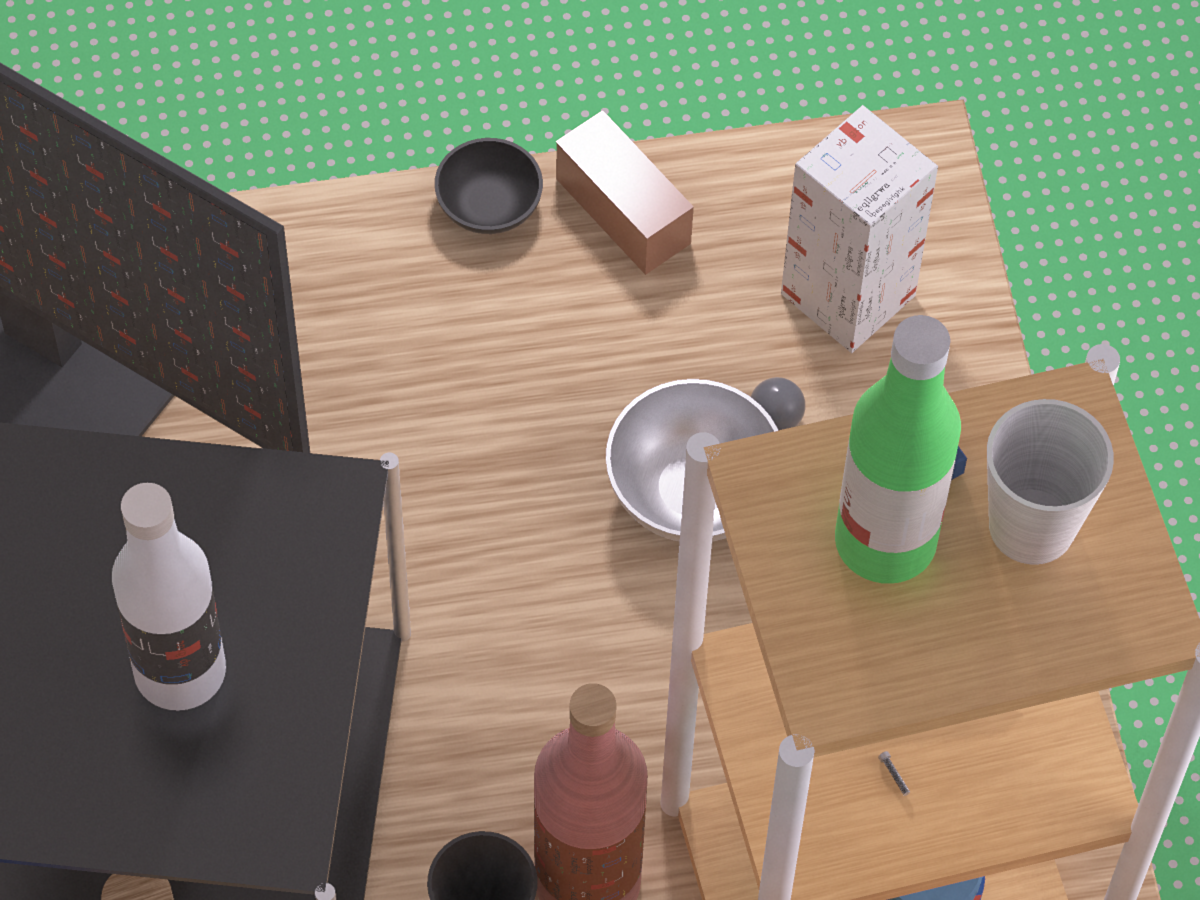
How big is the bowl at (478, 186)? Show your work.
Physical size ≈ 8.4 cm
Edge pixels: (434, 186), (542, 186)
Size in the image = 542 - 434 = 108 px
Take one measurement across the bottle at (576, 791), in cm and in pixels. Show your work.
Physical size ≈ 7.4 cm
Edge pixels: (534, 791), (646, 791)
Size in the image = 646 - 534 = 112 px
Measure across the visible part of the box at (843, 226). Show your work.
Physical size ≈ 10.5 cm
Edge pixels: (789, 217), (924, 240)
Size in the image = √((924 - 789)² + (240 - 217)²) = 137 px
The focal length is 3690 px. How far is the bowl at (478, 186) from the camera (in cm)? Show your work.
Depth = focal length · physical size / size in the image = 3690 · 8.4 / 108 = 287.0 cm
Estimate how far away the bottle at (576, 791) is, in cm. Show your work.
Depth = focal length · physical size / size in the image = 3690 · 7.4 / 112 = 243.8 cm
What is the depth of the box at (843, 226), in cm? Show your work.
Depth = focal length · physical size / size in the image = 3690 · 10.5 / 137 = 282.8 cm
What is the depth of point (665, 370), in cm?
282.6
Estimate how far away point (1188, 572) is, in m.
3.508
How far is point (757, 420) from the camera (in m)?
2.763
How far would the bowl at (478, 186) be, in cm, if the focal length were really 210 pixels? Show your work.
Depth = focal length · physical size / size in the image = 210 · 8.4 / 108 = 16.3 cm
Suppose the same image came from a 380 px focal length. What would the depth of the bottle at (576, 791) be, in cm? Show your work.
Depth = focal length · physical size / size in the image = 380 · 7.4 / 112 = 25.1 cm
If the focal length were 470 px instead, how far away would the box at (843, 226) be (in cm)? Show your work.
Depth = focal length · physical size / size in the image = 470 · 10.5 / 137 = 36.0 cm
